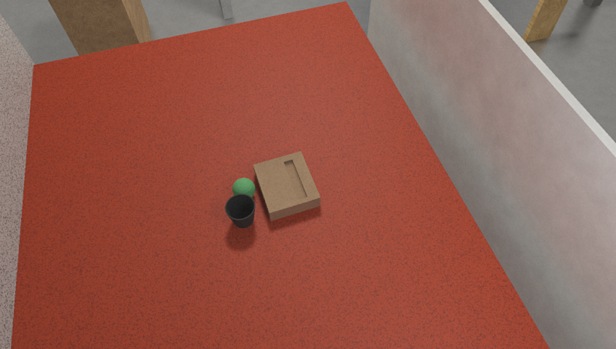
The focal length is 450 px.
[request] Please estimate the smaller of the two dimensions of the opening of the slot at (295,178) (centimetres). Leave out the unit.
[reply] 2.3
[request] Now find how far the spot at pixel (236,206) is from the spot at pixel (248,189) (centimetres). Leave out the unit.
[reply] 5.1
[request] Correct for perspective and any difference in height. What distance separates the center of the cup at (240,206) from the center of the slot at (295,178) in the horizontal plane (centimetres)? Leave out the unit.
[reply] 15.5
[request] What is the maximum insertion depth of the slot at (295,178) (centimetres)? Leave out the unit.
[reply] 0.9
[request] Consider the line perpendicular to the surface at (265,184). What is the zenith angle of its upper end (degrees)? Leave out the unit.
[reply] 0
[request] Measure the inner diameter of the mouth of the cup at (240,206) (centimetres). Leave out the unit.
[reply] 6.5
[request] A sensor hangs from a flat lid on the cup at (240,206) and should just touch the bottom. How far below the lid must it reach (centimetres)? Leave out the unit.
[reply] 5.7
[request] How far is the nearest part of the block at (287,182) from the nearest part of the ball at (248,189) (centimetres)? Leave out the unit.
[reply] 1.2
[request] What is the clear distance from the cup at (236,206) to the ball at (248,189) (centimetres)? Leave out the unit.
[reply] 1.0
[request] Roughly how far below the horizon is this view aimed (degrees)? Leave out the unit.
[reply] 55
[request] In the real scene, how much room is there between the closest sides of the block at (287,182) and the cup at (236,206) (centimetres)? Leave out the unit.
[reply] 2.9
